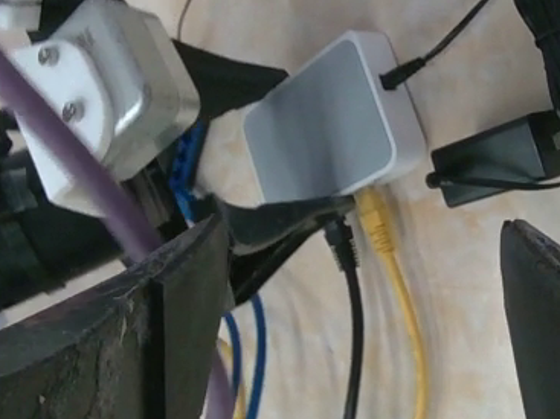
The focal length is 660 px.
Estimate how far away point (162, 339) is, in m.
0.101
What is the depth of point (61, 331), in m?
0.083
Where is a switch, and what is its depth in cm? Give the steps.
Location: (333, 133)
Edges: (307, 63), (352, 192)
Size in pixels = √((352 − 307)² + (192 − 63)²) = 137 px
Physical size ≈ 6.9 cm
Distance from the camera = focal length × physical size / size in pixels = 660 × 6.9 / 137 = 33.2 cm
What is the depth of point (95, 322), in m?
0.086
